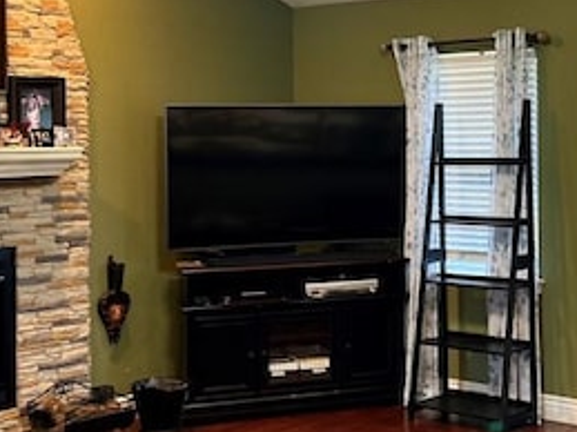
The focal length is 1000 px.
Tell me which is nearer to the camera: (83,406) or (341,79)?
(83,406)

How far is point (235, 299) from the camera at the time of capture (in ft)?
19.2

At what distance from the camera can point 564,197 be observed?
5.43 meters

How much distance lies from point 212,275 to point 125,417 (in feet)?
2.91

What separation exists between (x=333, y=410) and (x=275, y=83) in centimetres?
217

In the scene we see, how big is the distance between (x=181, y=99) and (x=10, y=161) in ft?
4.34

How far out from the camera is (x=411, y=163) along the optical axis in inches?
236

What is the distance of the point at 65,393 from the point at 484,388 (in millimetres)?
2324

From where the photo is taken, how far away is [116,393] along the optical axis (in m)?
5.87

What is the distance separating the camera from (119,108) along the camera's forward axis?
19.3ft

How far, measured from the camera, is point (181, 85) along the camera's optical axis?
243 inches

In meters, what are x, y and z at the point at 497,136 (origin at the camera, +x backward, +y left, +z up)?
(-5.57, -1.18, 0.44)

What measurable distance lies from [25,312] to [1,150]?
91 centimetres

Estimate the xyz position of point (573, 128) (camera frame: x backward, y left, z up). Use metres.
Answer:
(-5.36, -1.57, 0.48)

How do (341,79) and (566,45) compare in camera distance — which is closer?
(566,45)

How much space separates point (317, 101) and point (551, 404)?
2.47 meters

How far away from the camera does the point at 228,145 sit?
5.86m

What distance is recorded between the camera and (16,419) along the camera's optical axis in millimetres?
5513

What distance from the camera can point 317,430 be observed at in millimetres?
5582

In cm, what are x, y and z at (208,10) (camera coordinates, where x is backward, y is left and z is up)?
(-627, 49, 128)
